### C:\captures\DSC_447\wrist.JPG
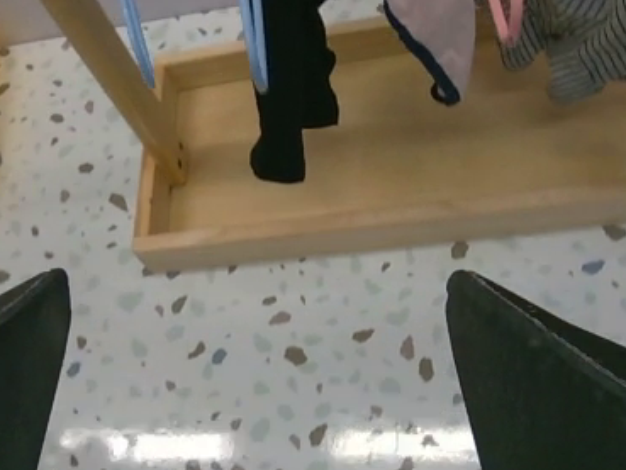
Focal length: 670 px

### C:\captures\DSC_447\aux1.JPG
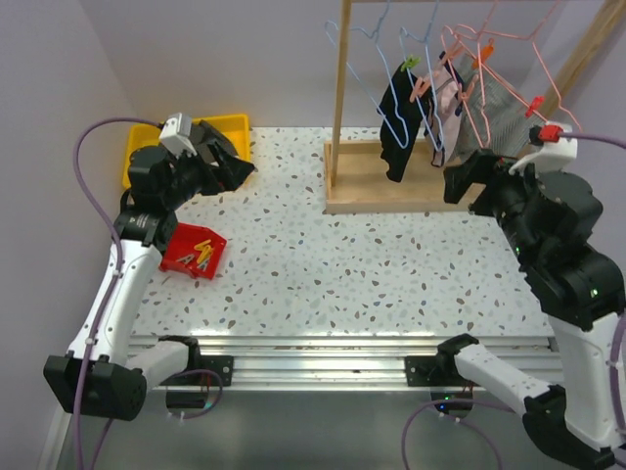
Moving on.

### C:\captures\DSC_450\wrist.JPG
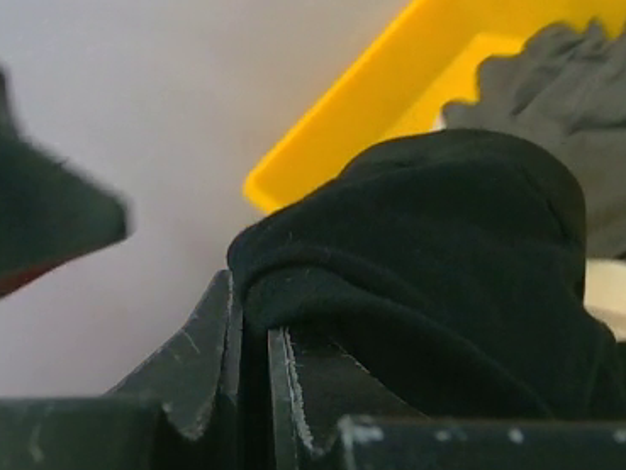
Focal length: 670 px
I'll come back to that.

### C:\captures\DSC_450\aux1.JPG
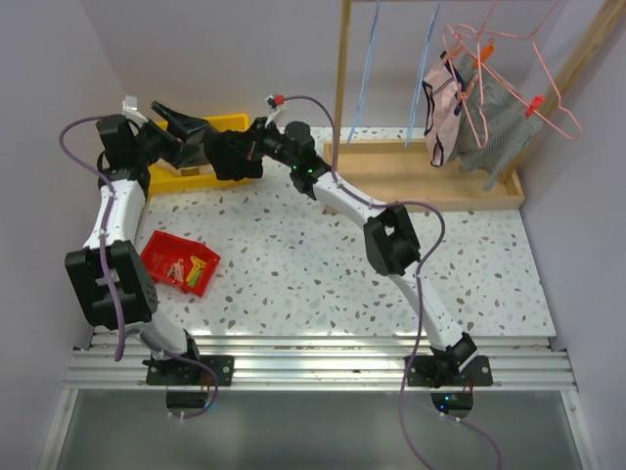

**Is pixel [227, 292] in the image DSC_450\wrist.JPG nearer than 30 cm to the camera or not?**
Yes.

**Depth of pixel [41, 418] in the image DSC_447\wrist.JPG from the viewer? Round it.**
13 cm.

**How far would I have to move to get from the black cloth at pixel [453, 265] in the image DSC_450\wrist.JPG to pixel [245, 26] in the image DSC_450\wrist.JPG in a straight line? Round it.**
39 cm.

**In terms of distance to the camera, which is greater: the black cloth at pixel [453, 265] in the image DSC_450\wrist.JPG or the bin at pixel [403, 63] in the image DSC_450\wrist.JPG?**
The bin.

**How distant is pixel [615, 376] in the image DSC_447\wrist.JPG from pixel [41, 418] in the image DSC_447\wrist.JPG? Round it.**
10 cm.

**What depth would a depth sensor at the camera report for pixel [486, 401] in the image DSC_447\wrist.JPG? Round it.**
13 cm.

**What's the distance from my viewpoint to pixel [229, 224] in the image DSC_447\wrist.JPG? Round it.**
66 cm.

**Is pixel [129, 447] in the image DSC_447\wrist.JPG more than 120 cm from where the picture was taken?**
No.

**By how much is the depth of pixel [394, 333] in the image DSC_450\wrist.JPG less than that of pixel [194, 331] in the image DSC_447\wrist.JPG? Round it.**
51 cm.

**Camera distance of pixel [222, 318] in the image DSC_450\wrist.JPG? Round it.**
11 cm.

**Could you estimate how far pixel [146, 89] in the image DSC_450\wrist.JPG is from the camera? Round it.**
48 cm.

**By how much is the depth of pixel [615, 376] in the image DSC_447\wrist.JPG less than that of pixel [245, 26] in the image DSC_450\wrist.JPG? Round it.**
39 cm.

